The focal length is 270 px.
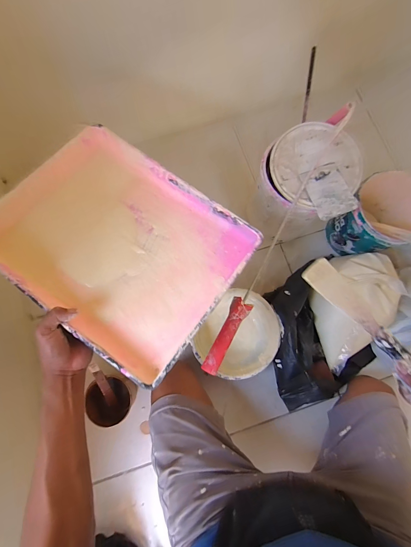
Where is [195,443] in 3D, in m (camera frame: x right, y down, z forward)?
(-0.018, 0.299, 0.452)

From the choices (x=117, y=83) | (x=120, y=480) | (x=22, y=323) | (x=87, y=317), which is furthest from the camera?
(x=117, y=83)

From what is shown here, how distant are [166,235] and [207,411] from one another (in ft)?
1.145

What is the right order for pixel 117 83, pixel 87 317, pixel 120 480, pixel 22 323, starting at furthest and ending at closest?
1. pixel 117 83
2. pixel 120 480
3. pixel 22 323
4. pixel 87 317

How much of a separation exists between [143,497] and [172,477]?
0.243 m

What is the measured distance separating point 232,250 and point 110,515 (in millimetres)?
630

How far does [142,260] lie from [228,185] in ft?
1.470

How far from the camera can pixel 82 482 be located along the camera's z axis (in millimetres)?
307

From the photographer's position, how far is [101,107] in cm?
70.2

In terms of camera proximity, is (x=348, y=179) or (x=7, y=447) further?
(x=348, y=179)

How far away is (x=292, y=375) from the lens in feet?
1.879

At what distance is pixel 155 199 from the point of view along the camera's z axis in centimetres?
46.9

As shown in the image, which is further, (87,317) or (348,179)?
(348,179)

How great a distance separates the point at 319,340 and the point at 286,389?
16.2 cm

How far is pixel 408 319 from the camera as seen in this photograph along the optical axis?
2.046ft

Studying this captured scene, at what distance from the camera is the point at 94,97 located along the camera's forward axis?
0.689 metres

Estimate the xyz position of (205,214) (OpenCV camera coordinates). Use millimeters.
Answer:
(0, -98, 453)

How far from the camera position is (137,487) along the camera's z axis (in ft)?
1.923

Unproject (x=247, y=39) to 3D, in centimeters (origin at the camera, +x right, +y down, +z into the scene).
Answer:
(9.8, -54.9, 66.0)

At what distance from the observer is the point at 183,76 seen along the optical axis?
2.303ft

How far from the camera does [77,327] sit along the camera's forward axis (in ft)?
1.222

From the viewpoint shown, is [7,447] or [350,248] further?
[350,248]
